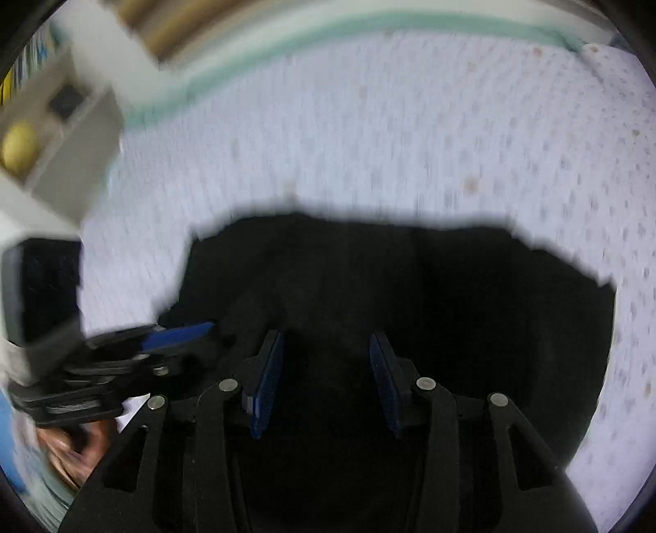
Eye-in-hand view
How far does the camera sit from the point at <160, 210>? about 0.431 m
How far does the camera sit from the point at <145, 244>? about 0.413 m
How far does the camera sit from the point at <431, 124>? about 0.264 m
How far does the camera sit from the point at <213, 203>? about 0.359 m
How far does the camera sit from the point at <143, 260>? about 0.394 m
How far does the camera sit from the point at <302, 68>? about 0.412 m
